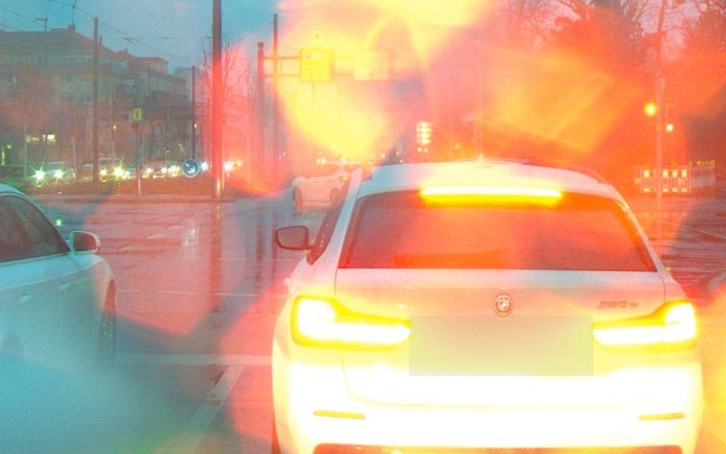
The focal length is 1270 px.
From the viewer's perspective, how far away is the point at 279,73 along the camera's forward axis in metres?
69.0

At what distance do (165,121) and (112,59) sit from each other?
527cm

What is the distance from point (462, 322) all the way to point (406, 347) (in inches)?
9.3

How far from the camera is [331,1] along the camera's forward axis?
6856 centimetres

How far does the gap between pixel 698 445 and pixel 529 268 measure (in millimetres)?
897

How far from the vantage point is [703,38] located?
54.1 ft

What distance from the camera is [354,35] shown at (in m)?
68.8

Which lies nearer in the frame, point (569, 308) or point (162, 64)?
point (569, 308)

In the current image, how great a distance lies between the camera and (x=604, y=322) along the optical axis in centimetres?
489

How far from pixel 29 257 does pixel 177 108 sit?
43.3 meters

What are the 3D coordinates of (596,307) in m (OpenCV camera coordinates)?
(0.89, 0.29, 4.84)

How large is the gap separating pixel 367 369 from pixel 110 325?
14.0ft

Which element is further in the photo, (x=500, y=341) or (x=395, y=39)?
(x=395, y=39)

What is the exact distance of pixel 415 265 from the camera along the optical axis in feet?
15.9

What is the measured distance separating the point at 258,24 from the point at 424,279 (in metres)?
64.9

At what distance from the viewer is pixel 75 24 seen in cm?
4861

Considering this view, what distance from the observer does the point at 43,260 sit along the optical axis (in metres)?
7.13

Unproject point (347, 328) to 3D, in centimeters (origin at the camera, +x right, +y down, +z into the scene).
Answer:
(-6, 37, 487)

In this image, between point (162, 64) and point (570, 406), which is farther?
point (162, 64)

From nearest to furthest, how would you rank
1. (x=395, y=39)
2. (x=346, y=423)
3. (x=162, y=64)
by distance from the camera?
(x=346, y=423) → (x=162, y=64) → (x=395, y=39)

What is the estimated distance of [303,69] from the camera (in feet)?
226

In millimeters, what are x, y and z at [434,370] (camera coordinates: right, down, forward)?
(272, 516, 4852)

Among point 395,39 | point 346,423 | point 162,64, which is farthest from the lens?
point 395,39
